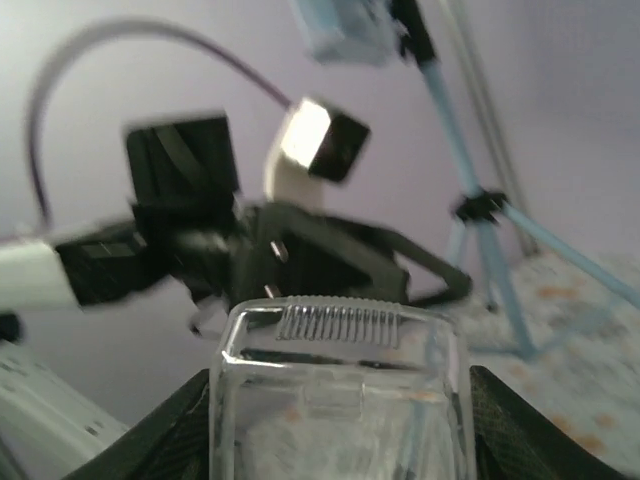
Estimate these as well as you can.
Which one is closer up, point (513, 313) or point (527, 202)?

Going with point (513, 313).

How far is point (159, 389) from where the picture was taken?

I'd say 73.3 centimetres.

Point (602, 355) or point (402, 143): which one is farther away from the camera?

Point (402, 143), by depth.

Range to point (5, 420)?

Point (5, 420) sits about 40.8 centimetres away.

Give me the range from the camera to point (414, 215).

Close to 83.7 centimetres.

How long would a straight line from point (159, 389) to point (513, 313) be?

~57.7 centimetres

